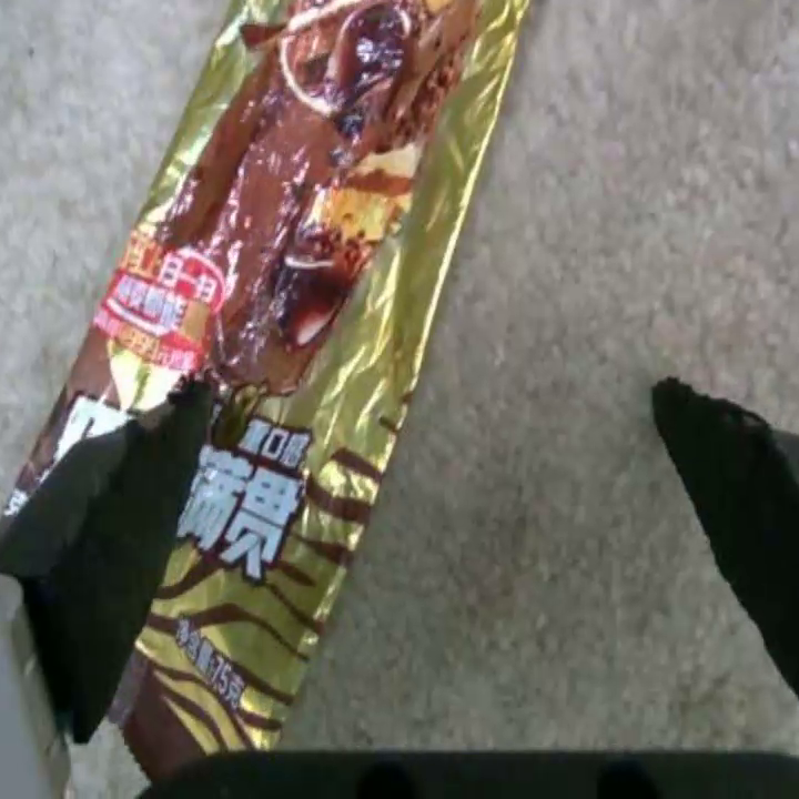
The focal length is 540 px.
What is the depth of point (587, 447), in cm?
12.5
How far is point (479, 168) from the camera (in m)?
0.126
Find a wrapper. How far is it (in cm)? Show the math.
Pixel: (281, 270)
Edges: (106, 294), (404, 415)
Size in the image = √((404 - 106)² + (415 - 294)²) = 322 px
Actual size ≈ 7.6 cm
Distance = focal length · actual size / size in the image = 540 · 7.6 / 322 = 12.7 cm
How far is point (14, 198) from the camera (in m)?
0.133
